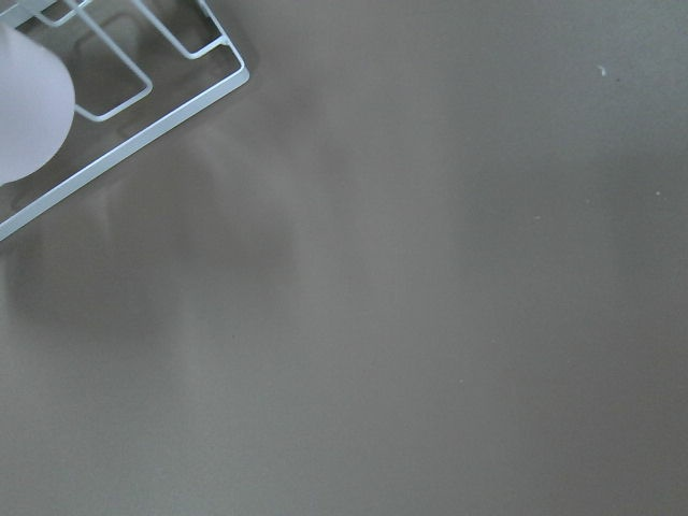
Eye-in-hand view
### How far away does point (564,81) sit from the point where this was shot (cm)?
Roughly 32.0 cm from the viewpoint.

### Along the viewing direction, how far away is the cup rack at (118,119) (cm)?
Roughly 33.2 cm.

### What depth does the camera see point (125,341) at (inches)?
Around 12.4 in.

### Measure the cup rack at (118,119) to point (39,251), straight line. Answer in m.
~0.101 m

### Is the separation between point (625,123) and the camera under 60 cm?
Yes.

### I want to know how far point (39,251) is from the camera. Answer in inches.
Close to 12.9 in.

